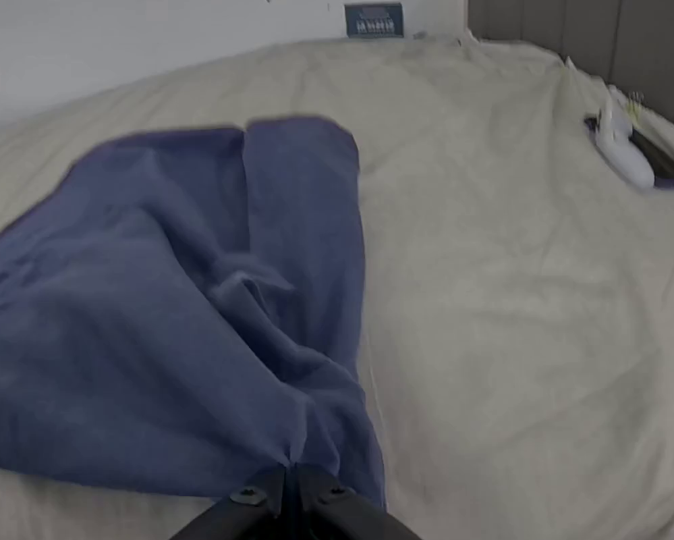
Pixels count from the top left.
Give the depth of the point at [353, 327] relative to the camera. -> 19.7 cm
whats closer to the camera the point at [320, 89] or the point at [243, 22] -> the point at [320, 89]
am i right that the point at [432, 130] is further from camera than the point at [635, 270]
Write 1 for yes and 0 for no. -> 1
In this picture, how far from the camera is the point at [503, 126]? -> 39.8 cm
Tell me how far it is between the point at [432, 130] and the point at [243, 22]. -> 90.3 cm
